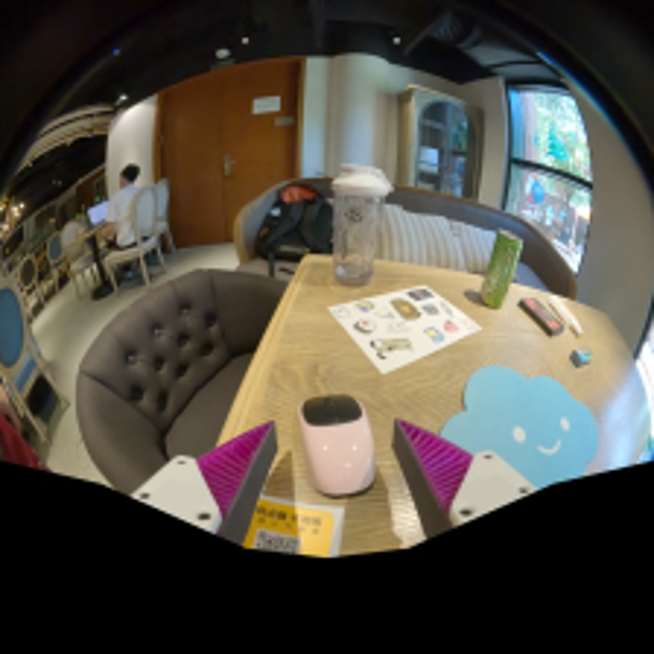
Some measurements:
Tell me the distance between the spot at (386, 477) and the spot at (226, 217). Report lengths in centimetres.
Roughly 332.3 centimetres.
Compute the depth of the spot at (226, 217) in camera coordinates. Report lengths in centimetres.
Looks like 284.0 centimetres.
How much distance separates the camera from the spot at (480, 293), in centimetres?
It's roughly 45.2 centimetres from the lens.
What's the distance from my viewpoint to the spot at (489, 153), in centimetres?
Close to 173.8 centimetres.
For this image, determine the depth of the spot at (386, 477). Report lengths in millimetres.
Its depth is about 196 millimetres.
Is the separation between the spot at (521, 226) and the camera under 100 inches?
yes
